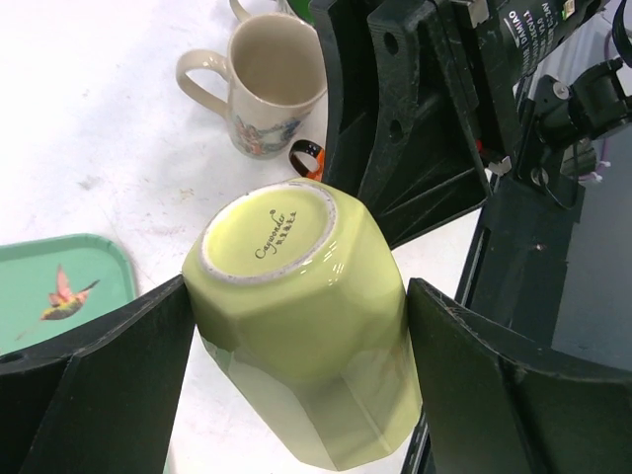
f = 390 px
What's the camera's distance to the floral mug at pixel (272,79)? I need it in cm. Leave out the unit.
41.3

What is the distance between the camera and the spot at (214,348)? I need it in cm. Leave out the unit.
12.8

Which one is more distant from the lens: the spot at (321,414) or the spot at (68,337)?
spot at (321,414)

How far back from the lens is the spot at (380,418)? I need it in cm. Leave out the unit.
14.0

